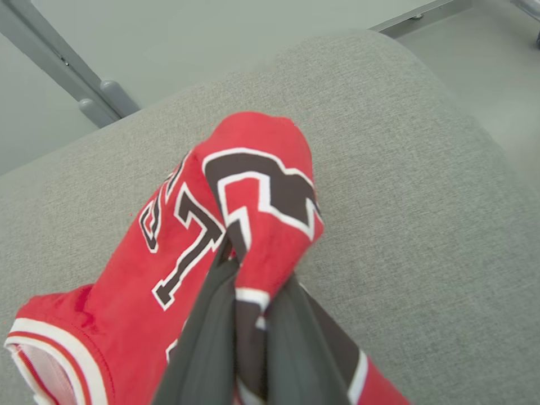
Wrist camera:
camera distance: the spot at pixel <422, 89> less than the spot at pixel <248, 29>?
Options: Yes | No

Yes

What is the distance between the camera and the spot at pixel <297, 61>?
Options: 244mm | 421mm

244mm

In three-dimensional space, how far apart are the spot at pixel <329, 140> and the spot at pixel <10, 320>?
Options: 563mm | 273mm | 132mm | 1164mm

273mm

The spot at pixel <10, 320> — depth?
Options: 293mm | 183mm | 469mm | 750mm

183mm

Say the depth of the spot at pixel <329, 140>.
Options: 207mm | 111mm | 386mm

207mm

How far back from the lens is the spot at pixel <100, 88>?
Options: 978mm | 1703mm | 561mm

561mm

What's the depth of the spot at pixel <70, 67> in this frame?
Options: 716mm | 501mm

501mm

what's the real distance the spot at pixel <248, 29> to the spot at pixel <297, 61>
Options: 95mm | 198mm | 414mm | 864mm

414mm

